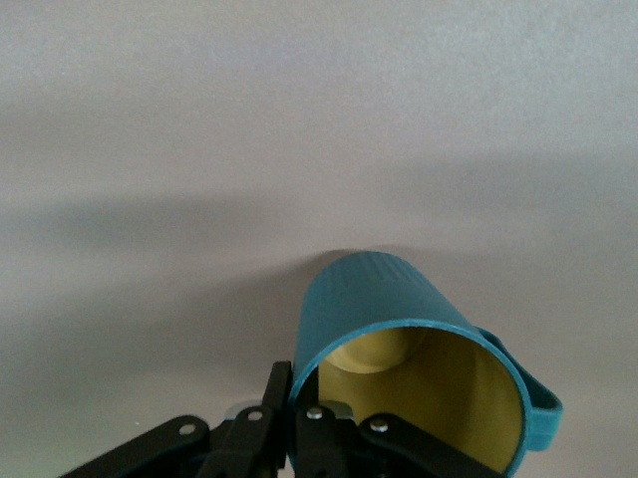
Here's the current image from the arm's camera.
At what distance from the camera does the teal cup at x=384, y=300 appear? -> Around 14.2 cm.
Depth reading at the surface at x=527, y=340? -> Somewhere near 24.7 cm.
Work out how far the surface at x=47, y=439 is from the camera's viewpoint. -> Roughly 26.4 cm from the viewpoint.
